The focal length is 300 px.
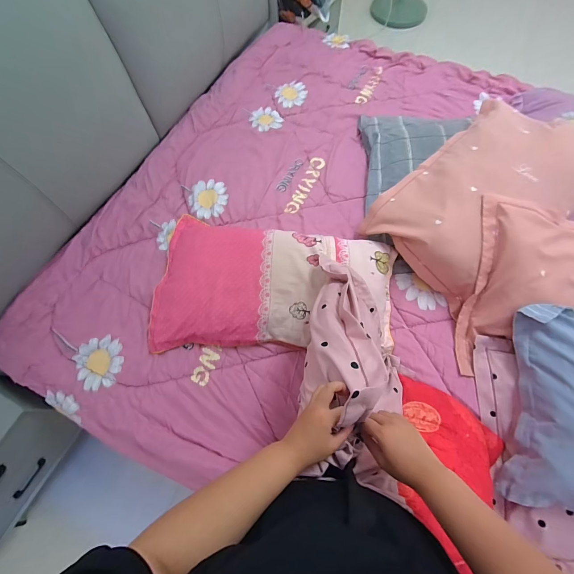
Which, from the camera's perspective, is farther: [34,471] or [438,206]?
[34,471]

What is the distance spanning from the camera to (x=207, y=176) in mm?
1019

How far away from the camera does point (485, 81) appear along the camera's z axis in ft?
3.806

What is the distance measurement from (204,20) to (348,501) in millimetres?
1435

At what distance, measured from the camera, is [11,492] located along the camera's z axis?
2.984ft

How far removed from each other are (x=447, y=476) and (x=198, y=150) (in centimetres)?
111.8

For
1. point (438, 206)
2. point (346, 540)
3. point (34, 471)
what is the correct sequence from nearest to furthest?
point (346, 540) < point (438, 206) < point (34, 471)

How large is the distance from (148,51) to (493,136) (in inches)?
41.89

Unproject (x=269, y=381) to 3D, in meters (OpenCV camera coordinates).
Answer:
(-0.046, 0.251, 0.784)

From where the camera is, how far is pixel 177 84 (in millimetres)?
1062

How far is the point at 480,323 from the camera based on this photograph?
2.542 feet

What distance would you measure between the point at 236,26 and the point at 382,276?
1.218m

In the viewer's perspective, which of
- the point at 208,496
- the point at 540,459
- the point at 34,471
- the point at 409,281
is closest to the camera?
the point at 208,496

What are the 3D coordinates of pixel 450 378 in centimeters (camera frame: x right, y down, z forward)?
(42.3, 23.7, 76.7)

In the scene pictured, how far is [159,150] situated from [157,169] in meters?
0.080

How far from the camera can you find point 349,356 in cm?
50.2

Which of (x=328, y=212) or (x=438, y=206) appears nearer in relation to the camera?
(x=438, y=206)

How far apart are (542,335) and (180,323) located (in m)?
0.875

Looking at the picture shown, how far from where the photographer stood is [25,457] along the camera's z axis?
2.987 ft

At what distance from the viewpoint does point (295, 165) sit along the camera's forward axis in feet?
3.405

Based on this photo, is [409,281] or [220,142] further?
[220,142]

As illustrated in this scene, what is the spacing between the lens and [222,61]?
1199 mm

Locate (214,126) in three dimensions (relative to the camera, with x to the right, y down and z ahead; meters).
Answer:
(-0.271, -0.598, 1.101)
